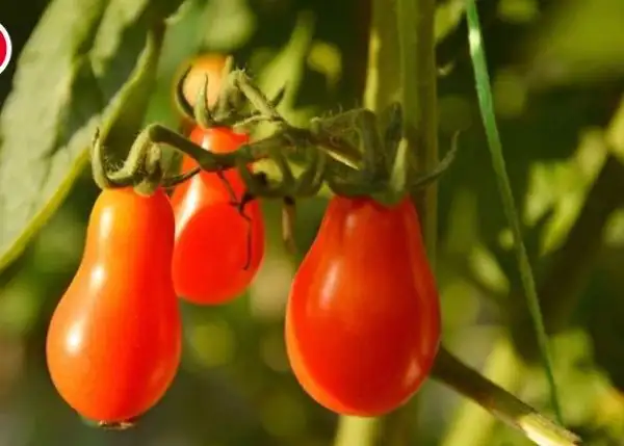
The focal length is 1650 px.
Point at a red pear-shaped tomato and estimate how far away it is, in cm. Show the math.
Location: (119, 311)
Opposite edges: (102, 421), (137, 194)
Size in pixels = √((137 − 102)² + (421 − 194)²) = 230 px
Real size ≈ 4.5 cm
Depth = focal length × real size / size in pixels = 1650 × 4.5 / 230 = 32.3 cm
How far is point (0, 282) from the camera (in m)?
0.402
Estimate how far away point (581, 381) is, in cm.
38.8
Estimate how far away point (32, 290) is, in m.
0.409
